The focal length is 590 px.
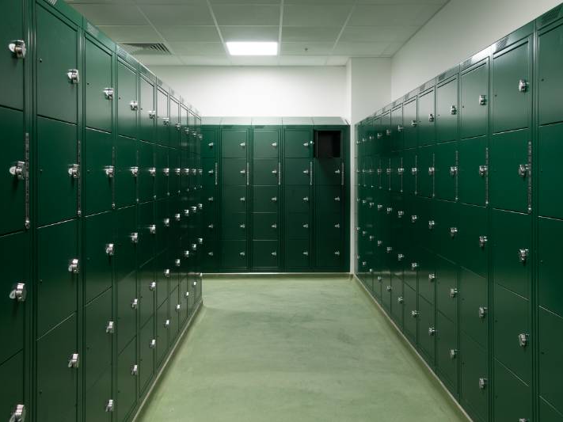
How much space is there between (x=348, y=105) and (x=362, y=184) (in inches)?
62.8

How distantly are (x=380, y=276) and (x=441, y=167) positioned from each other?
8.58 ft

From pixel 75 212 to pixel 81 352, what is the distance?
61cm

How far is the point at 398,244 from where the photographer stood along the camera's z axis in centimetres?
538

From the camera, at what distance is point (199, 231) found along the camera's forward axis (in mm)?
6375

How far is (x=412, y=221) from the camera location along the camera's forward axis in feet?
15.7

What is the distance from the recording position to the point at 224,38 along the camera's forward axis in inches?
280

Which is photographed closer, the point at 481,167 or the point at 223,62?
the point at 481,167

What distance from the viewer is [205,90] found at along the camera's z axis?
29.4ft

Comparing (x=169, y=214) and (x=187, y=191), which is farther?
(x=187, y=191)

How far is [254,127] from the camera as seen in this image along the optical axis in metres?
8.40

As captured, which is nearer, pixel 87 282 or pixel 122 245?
pixel 87 282

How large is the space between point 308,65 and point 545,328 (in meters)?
7.05

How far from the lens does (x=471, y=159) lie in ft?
10.9

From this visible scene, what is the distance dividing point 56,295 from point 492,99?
225 cm

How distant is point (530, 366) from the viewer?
2.56 meters

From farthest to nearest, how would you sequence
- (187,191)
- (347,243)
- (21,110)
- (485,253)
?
(347,243)
(187,191)
(485,253)
(21,110)

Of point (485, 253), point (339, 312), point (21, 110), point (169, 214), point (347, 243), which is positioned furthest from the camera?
point (347, 243)

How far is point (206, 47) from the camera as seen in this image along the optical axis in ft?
24.8

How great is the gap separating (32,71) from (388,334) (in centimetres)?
444

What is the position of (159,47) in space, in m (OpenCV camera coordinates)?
(-1.57, -2.11, 7.58)

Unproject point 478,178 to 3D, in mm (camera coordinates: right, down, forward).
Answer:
(1082, -178, 3213)

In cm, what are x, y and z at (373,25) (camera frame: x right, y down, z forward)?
(102, -206, 651)
